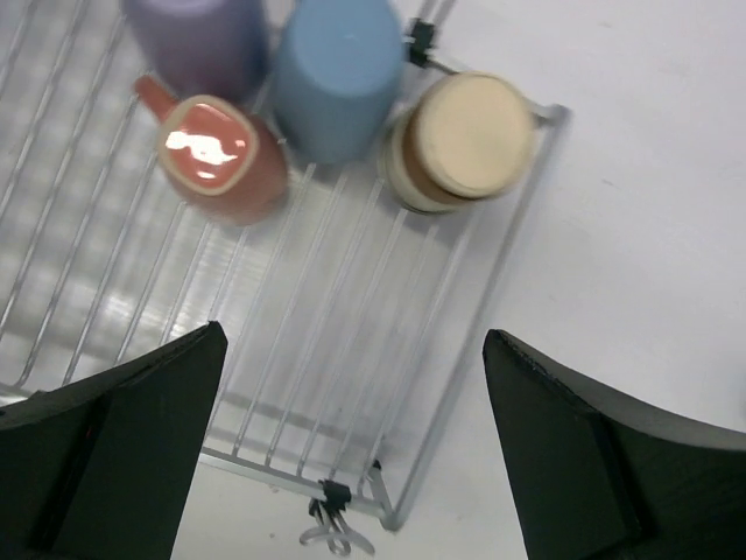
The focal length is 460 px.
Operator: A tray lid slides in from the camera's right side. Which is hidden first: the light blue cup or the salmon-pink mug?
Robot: the light blue cup
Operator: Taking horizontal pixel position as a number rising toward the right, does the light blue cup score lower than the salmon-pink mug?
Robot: no
